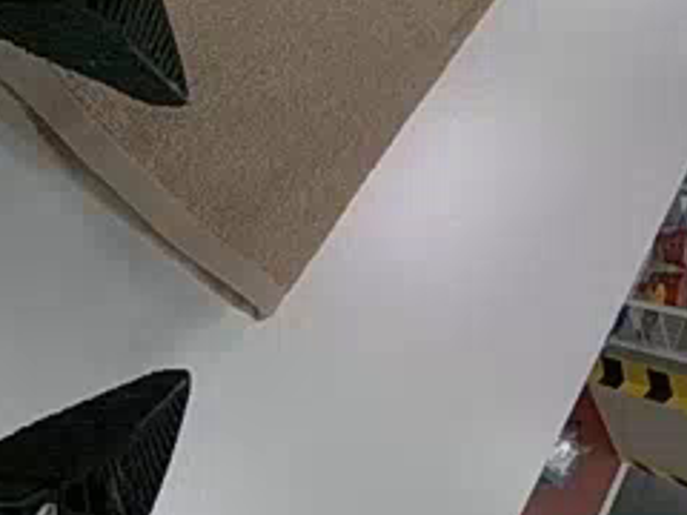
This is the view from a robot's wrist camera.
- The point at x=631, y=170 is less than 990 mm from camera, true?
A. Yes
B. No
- A
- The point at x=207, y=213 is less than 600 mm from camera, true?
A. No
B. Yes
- B
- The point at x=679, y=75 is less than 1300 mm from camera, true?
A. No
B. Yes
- B
